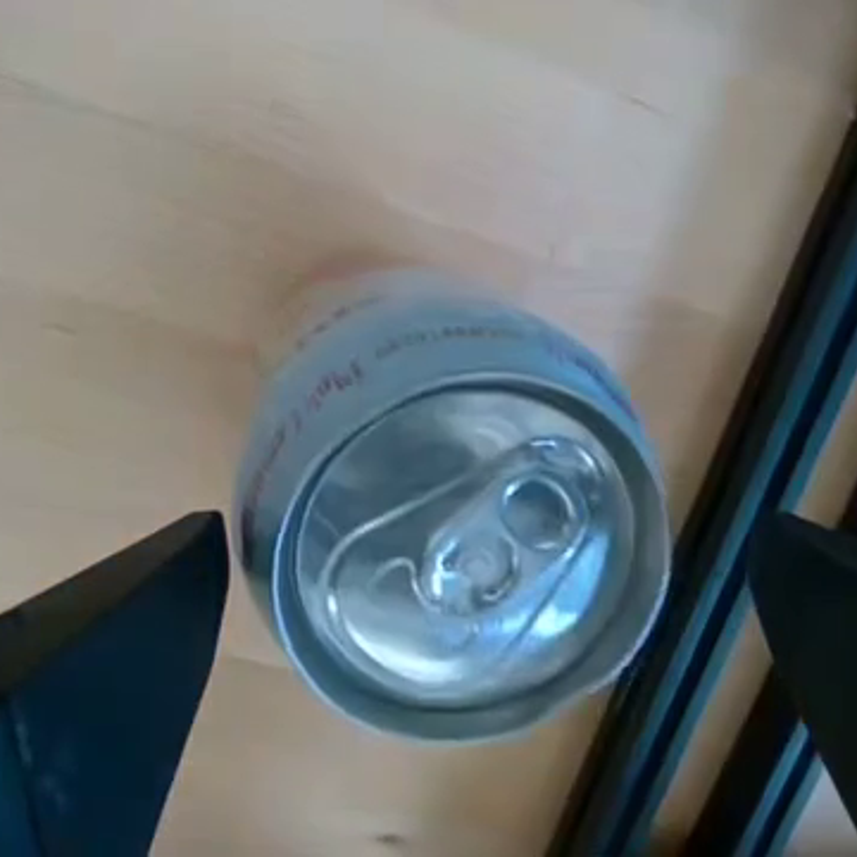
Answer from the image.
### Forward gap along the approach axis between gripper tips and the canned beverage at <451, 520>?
0.006 m from the fingertips.

